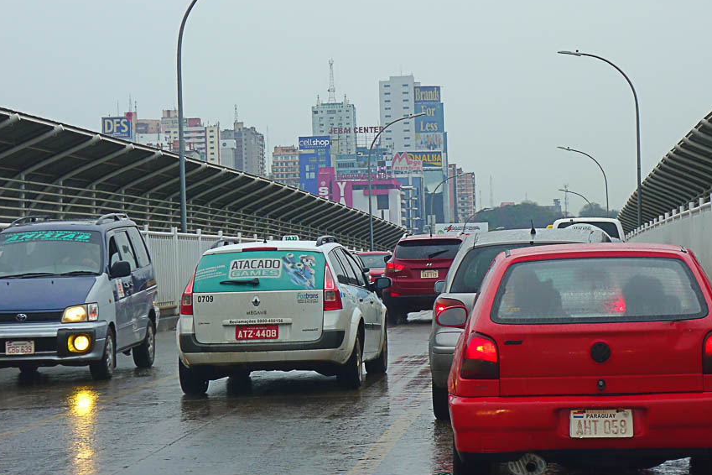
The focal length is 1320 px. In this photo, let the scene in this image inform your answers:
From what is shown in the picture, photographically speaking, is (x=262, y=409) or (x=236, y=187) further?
(x=236, y=187)

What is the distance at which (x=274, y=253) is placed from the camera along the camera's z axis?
14.0m

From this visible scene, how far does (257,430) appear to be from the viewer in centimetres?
1122

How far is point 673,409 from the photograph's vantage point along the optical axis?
6827 mm

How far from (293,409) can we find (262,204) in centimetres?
3708

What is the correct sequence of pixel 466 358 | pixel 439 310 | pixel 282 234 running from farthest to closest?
pixel 282 234 → pixel 439 310 → pixel 466 358

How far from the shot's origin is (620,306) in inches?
281

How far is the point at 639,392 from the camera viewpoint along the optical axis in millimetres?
6904

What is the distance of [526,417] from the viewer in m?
6.92

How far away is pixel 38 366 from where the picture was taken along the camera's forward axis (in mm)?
15798

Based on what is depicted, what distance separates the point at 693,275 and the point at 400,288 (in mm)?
20020

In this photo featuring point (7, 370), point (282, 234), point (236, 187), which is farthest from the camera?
point (282, 234)

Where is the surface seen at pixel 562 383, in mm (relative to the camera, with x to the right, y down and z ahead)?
(1093, 771, 6961)

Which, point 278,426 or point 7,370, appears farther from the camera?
point 7,370

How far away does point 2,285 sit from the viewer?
16154 millimetres

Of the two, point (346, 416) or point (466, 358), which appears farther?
point (346, 416)

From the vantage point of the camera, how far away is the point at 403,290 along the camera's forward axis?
89.4 feet

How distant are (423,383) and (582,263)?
745 centimetres

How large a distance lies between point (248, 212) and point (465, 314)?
136 feet

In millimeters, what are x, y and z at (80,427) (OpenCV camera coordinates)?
(-2445, 1689, 11809)

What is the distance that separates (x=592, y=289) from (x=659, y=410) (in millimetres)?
804

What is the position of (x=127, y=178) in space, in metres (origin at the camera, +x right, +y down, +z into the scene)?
(-5.95, -1.54, 34.34)

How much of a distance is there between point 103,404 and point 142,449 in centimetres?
352
